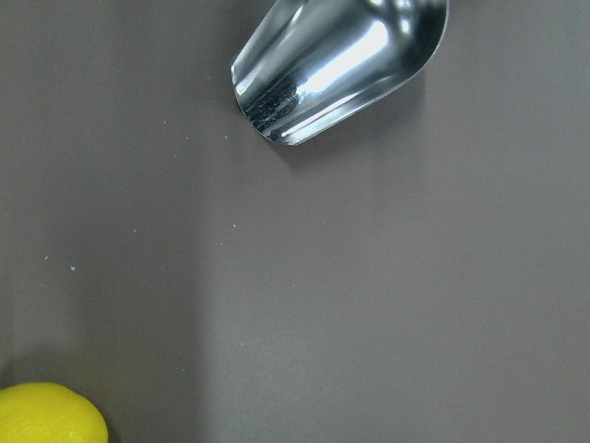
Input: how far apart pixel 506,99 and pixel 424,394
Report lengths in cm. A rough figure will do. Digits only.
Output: 23
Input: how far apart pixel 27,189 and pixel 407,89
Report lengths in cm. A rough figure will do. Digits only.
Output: 28
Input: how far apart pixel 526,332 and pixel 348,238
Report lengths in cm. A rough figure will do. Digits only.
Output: 16
